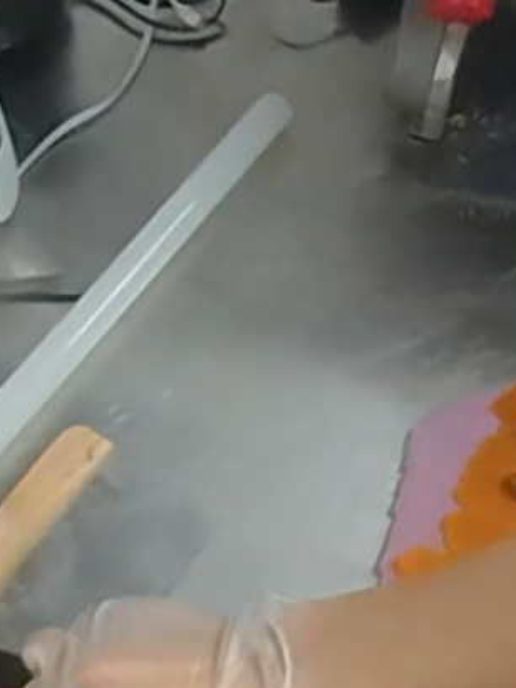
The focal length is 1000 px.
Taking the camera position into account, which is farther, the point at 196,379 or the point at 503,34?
the point at 503,34

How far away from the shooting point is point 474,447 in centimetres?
59.9

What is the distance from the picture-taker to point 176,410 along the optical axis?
0.629m

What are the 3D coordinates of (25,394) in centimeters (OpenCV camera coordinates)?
(-14.1, 3.2, 60.4)

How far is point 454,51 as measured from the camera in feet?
2.171

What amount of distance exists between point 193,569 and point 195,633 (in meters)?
0.159

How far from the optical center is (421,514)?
58.1 cm

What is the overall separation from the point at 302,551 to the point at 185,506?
0.076 meters

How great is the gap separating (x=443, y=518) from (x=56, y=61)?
0.458 meters

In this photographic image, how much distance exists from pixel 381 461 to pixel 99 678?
0.842 feet

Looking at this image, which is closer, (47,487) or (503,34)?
(47,487)

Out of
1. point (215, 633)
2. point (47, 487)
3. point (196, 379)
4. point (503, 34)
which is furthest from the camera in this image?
point (503, 34)

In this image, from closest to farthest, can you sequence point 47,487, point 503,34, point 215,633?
point 215,633
point 47,487
point 503,34

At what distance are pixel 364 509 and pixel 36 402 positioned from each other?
0.210 meters

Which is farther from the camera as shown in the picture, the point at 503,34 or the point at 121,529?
the point at 503,34

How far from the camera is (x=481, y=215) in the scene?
0.695 metres

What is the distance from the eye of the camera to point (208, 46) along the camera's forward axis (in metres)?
0.815

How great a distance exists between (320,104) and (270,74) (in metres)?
0.089

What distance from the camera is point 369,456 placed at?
1.997ft

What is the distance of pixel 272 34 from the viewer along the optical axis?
2.646 feet

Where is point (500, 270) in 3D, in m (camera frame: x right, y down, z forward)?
(0.160, -0.047, 0.669)

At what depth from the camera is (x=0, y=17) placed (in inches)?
29.41

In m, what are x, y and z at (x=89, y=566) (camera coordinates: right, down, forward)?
(-0.097, 0.129, 0.564)
